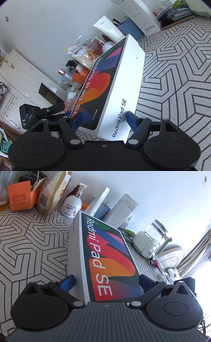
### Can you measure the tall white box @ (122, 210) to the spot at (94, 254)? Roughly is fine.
35 cm.

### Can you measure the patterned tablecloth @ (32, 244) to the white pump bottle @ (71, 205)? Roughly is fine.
21 cm.

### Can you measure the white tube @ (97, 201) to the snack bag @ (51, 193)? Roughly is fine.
18 cm.

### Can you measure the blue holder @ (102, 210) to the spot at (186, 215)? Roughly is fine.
100 cm.

